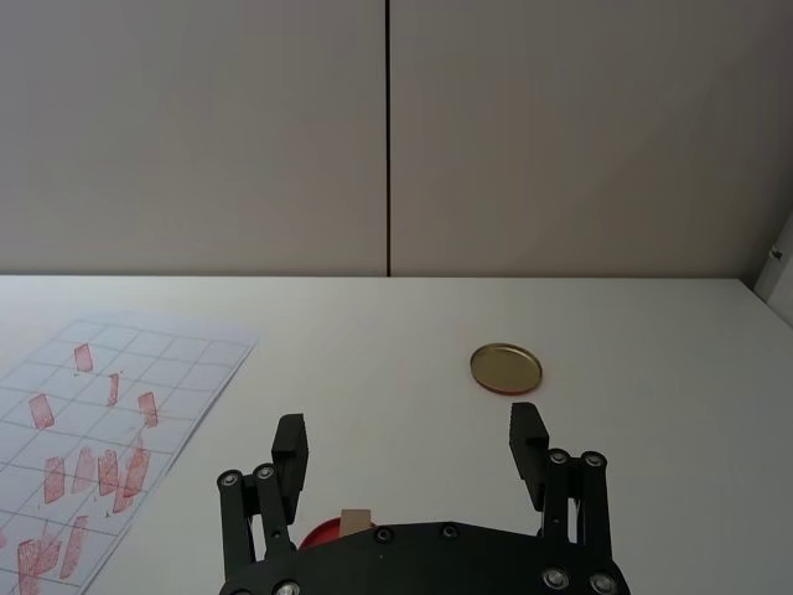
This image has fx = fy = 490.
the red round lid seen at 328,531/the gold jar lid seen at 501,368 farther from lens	The gold jar lid
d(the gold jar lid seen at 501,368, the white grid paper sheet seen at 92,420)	35.4 cm
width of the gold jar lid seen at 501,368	6.5 cm
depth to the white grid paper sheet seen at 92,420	39.8 cm
